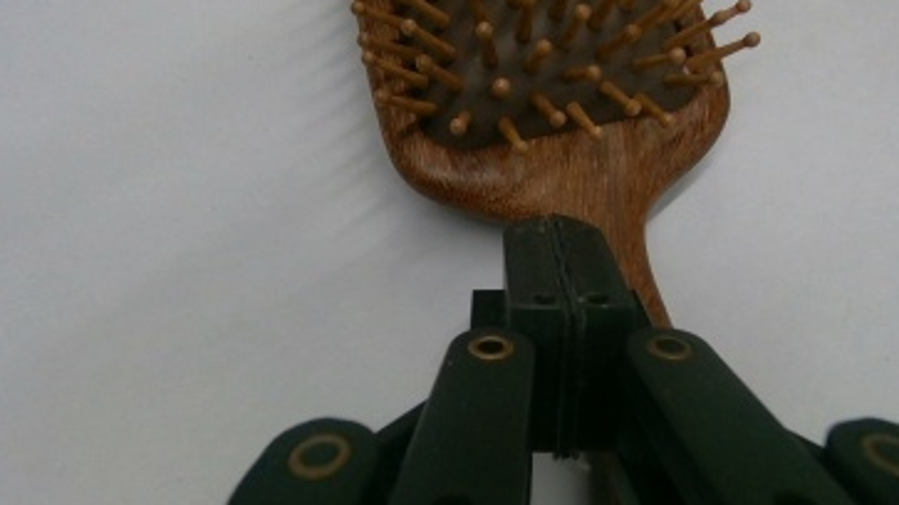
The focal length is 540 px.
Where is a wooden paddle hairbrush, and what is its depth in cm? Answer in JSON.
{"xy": [541, 55], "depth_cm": 9.7}
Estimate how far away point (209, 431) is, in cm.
10.8
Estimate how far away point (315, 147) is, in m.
0.129
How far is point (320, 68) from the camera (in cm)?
13.6
